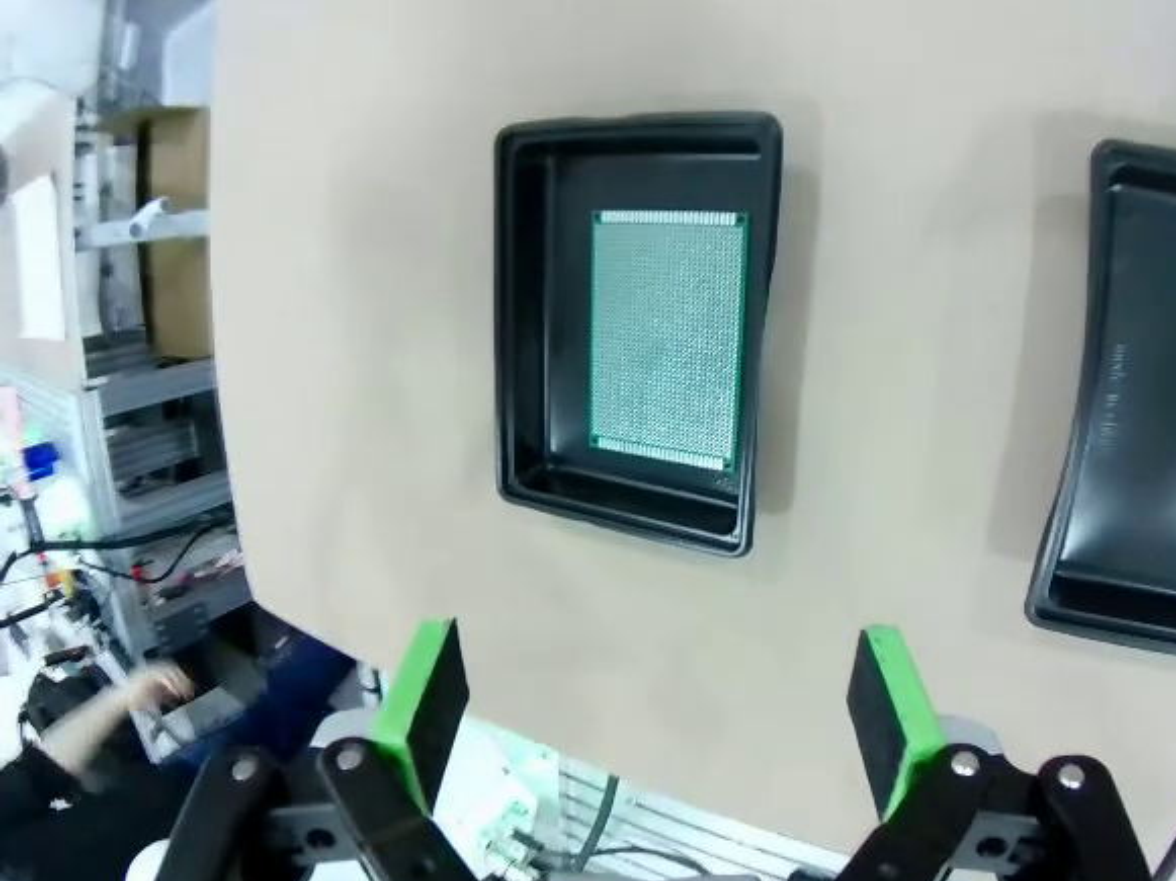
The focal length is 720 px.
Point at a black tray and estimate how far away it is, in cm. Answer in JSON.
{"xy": [569, 175], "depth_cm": 34.3}
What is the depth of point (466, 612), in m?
0.454
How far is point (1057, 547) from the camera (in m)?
0.251
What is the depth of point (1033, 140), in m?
0.244
